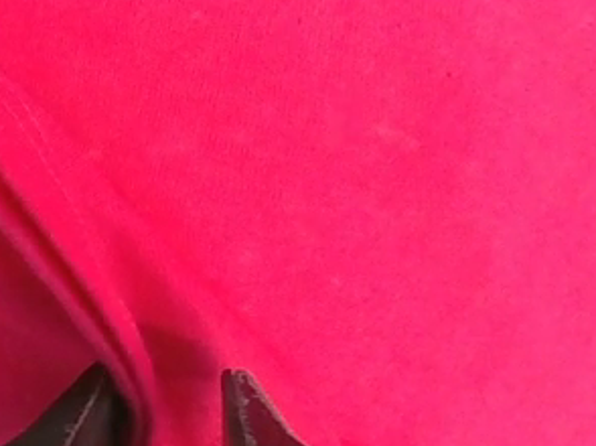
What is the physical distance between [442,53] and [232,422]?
97 mm

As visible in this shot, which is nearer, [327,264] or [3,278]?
[3,278]

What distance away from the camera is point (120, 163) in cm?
14.8

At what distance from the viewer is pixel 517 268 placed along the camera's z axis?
202 millimetres

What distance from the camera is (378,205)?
0.178m

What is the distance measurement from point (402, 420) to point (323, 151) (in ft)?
0.237

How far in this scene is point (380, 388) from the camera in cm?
19.1

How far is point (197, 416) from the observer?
0.164m

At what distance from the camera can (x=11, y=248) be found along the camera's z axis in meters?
0.134

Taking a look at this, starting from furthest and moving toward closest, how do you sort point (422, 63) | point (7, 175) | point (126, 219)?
point (422, 63) → point (126, 219) → point (7, 175)

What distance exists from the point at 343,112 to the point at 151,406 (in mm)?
72

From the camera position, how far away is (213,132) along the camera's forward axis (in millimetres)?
156

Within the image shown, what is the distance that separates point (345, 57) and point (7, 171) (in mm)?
74

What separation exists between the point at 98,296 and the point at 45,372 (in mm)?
20

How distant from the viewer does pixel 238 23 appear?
0.153 m

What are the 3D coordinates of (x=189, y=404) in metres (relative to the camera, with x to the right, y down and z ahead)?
(-0.023, 0.038, 0.162)

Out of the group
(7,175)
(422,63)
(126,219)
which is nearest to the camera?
(7,175)

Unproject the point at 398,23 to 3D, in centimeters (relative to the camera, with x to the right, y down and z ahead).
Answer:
(2.0, -4.2, 16.9)

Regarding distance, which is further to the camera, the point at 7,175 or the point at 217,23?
the point at 217,23

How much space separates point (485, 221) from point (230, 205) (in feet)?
0.218

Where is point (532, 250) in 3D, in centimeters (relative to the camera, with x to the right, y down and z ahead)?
(5.7, 0.7, 20.2)

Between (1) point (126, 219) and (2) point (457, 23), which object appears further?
(2) point (457, 23)

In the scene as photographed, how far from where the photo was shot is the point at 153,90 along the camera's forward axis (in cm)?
14.8
